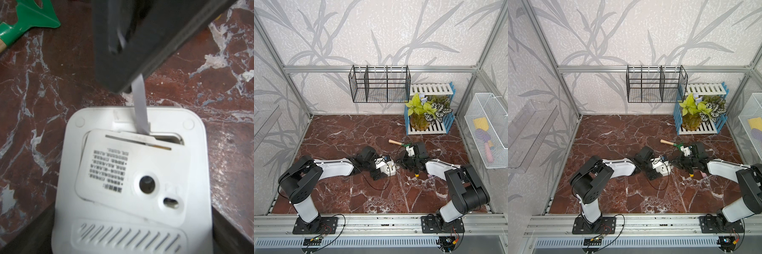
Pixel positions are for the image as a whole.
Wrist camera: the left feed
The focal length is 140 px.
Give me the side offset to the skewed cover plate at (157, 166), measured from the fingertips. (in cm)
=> 1.5 cm right
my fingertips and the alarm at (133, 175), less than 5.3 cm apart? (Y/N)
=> Y
